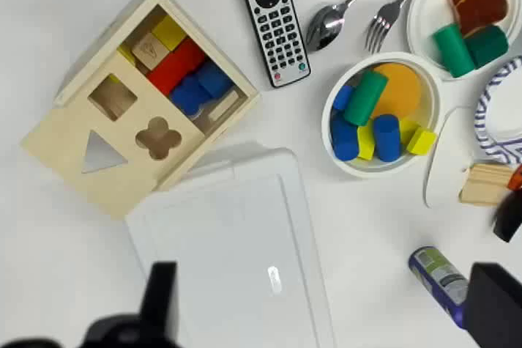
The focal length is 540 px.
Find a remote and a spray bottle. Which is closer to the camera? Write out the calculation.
Remote: at (273, 22), depth ≈ 61.6 cm
Spray bottle: at (438, 279), depth ≈ 74.6 cm
Comparison: 61.6 < 74.6
Closer to the camera: remote
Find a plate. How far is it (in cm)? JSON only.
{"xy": [427, 4], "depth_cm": 64.3}
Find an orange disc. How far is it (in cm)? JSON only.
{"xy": [403, 89], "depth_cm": 64.2}
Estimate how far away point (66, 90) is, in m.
0.53
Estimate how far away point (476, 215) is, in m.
0.80
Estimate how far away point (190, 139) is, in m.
0.57
